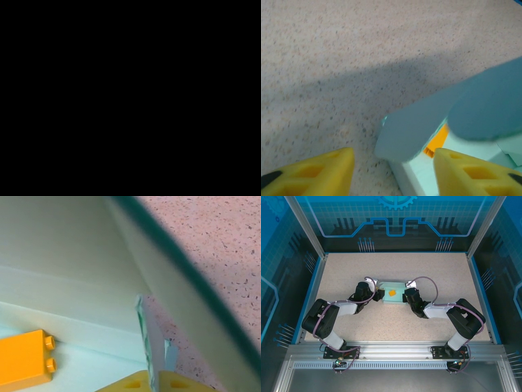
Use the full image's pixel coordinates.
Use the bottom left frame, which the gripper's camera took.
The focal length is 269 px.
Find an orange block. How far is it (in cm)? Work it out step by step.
Pixel: (16, 360)
Opposite edges: (10, 336), (22, 388)
Size in pixels = sqrt((22 - 10)^2 + (388 - 336)^2) = 53 px
True size ≈ 3.4 cm
Depth = focal length * true size / size in pixels = 269 * 3.4 / 53 = 17.3 cm
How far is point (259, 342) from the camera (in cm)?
18.9
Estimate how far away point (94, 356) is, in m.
0.183
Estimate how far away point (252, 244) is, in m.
0.245
